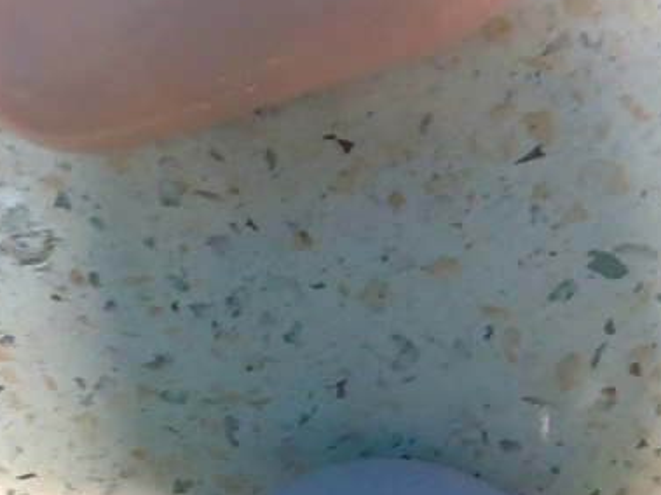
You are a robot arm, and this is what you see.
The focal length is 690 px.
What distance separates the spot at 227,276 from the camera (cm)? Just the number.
8.7
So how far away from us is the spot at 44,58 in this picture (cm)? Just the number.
6.2
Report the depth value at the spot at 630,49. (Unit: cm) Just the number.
7.1
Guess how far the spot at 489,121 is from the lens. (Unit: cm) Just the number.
7.6
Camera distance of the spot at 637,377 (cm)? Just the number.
8.2
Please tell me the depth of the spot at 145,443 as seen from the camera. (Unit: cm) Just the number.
9.8
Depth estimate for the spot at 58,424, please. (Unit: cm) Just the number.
9.9
